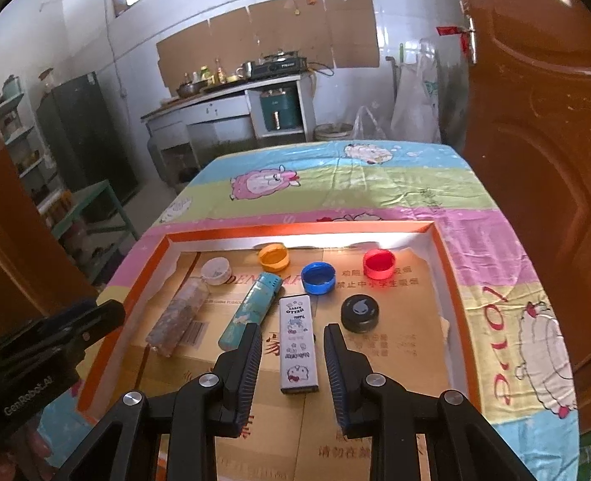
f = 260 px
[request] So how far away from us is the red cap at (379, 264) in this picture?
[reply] 22.8 centimeters
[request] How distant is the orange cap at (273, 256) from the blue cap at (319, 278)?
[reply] 5.9 centimeters
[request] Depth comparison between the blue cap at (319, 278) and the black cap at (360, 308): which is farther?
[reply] the blue cap
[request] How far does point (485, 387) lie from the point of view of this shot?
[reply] 12.8 centimeters
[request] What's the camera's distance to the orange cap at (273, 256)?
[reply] 25.7 centimeters
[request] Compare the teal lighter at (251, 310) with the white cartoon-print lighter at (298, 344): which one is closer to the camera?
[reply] the white cartoon-print lighter
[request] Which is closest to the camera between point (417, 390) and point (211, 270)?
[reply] point (417, 390)
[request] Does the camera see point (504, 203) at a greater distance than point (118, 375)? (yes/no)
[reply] yes
